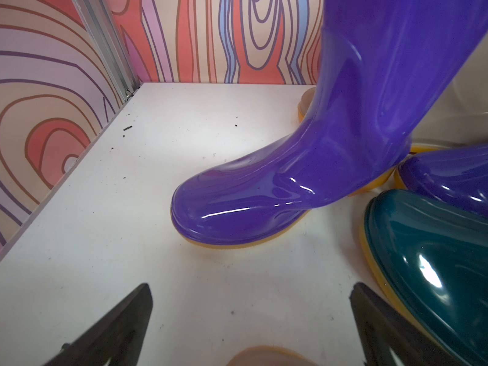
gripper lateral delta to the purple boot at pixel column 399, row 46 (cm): right 6.7
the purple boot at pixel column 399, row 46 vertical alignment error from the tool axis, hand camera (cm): up 9.7
